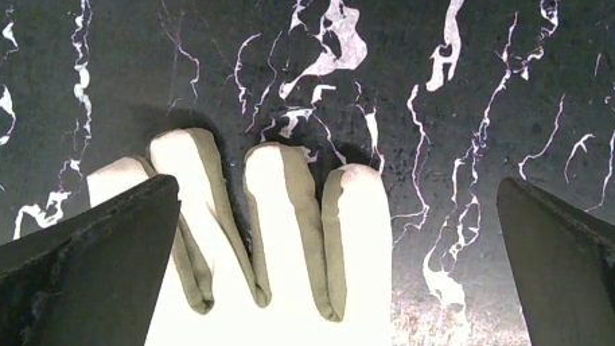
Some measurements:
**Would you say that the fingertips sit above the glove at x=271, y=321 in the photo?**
Yes.

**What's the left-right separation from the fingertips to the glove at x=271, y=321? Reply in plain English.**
That's 3.4 cm left.

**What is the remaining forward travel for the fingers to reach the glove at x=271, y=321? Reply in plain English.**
About 1.3 cm, forward only.

